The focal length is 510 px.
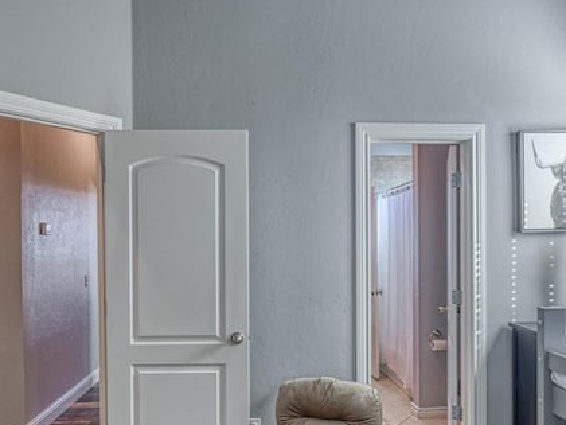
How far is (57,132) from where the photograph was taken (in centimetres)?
434

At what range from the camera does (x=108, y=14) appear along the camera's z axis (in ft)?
9.53

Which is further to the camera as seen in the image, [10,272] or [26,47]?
[10,272]

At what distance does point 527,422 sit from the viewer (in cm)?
300

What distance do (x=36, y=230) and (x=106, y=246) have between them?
1.52 m

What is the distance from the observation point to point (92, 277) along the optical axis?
5.15m

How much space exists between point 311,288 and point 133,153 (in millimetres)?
1309

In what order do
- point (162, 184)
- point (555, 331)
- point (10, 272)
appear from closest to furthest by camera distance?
point (555, 331) < point (162, 184) < point (10, 272)

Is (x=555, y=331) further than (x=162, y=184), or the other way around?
(x=162, y=184)

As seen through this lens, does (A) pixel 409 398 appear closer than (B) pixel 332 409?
No

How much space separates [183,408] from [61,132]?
2.81 m

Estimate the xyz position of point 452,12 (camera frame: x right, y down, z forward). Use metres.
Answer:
(1.05, -1.24, 3.26)

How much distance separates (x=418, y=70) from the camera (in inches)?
127

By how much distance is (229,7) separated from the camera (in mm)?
3133

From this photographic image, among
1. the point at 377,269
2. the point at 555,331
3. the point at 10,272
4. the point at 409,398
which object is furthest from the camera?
the point at 377,269

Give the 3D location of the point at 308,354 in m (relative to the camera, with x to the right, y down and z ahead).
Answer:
(0.16, 0.87, 3.08)

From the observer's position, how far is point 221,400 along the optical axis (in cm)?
277

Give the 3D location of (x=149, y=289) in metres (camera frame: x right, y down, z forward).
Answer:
(-0.74, 0.43, 2.77)

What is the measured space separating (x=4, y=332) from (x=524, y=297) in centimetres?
357

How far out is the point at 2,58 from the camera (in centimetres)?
236

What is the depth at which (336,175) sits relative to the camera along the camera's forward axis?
3.15 meters

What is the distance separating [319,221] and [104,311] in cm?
136

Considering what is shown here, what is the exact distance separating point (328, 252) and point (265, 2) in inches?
62.0
